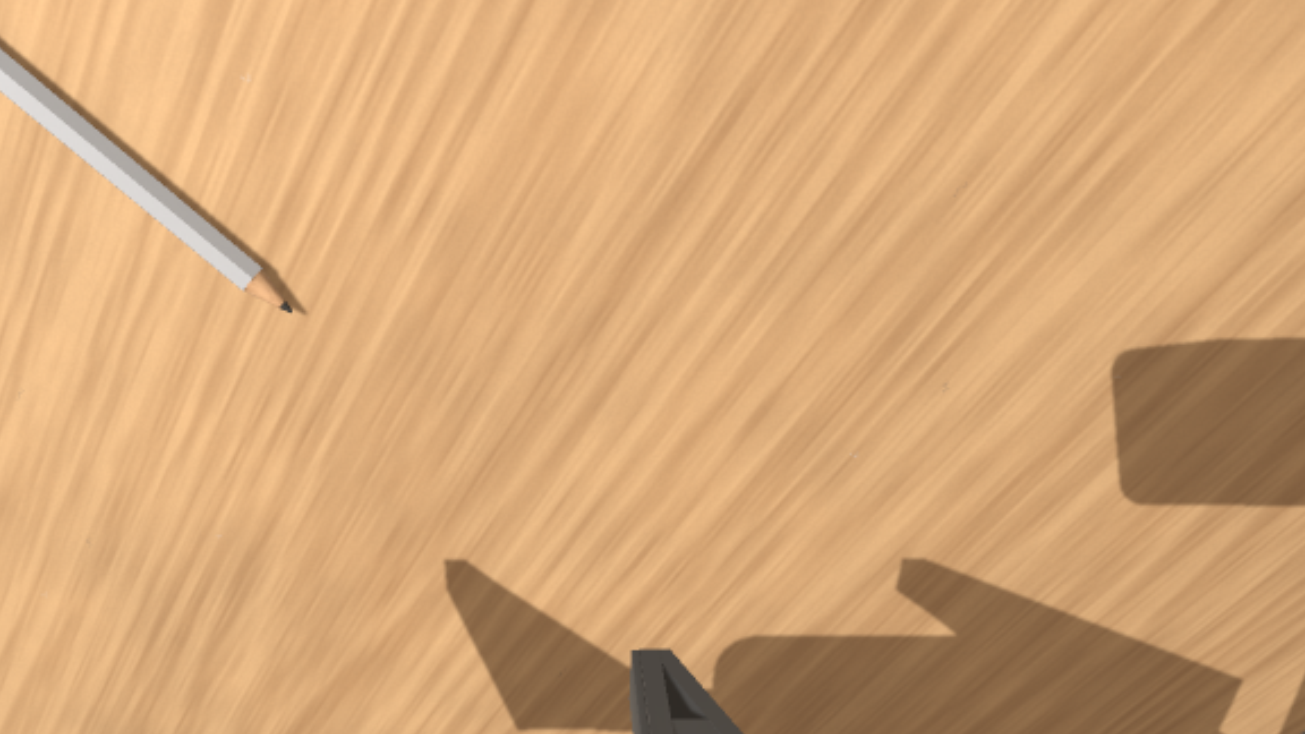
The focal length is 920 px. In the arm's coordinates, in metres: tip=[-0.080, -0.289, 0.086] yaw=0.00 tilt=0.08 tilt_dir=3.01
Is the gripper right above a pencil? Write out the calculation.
Pencil: at (26, 91)
Spot straight below the gripper: (412, 364)
Offset right in the picture ≈ -0.072 m
Offset up in the picture ≈ 0.059 m
Picture right, in the arm's axes = (cos(yaw), sin(yaw)) = (cos(0.00), sin(0.00)) = (1.000, 0.000)
Picture up, in the arm's axes = (-sin(yaw), cos(yaw)) = (0.000, 1.000)
Move = offset right × picture right + offset up × picture up = -0.072 × (1.000, 0.000) + 0.059 × (0.000, 1.000) = (-0.072, 0.059) m
Goal = tip + move = (-0.080, -0.289) + (-0.072, 0.059) = (-0.152, -0.230) m
Length of the move = √((-0.072)² + 0.059²) = 0.093 m
Lined up (within 0.02 m)? 0.093 ≥ 0.02, so no
